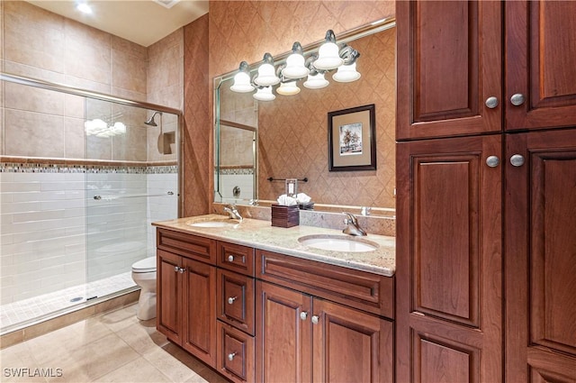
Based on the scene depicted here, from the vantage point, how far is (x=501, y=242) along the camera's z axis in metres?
0.84

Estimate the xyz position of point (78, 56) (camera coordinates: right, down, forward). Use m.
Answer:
(-2.03, -1.31, 2.75)

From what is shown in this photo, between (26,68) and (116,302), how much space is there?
7.14 feet

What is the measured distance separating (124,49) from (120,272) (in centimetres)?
236

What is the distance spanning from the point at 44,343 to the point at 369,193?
2.48 m

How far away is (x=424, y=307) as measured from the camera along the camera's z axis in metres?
0.97

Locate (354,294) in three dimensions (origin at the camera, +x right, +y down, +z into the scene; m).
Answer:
(0.26, 0.40, 1.10)

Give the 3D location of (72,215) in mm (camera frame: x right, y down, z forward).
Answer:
(-2084, 235, 2742)

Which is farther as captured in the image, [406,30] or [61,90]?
[61,90]

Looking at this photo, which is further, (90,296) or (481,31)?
(90,296)

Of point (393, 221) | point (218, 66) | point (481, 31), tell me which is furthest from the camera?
point (218, 66)

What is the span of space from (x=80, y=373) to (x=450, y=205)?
7.28 ft

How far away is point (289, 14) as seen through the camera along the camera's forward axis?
1.93m

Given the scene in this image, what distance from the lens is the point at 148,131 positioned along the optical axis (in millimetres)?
2891

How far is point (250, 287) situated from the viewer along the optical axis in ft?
4.68

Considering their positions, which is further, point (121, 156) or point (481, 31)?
point (121, 156)

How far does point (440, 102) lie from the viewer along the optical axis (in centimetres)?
94

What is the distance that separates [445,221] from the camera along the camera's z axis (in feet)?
3.05

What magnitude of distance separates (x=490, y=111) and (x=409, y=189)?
1.08 feet

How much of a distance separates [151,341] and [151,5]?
2.76m

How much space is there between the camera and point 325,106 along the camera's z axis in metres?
1.81

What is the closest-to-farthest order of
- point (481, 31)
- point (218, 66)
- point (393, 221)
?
point (481, 31) → point (393, 221) → point (218, 66)

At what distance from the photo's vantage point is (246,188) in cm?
228
